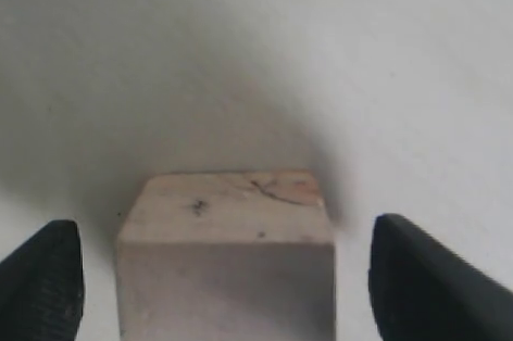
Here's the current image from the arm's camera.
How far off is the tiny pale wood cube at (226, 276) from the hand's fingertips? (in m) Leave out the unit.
0.022
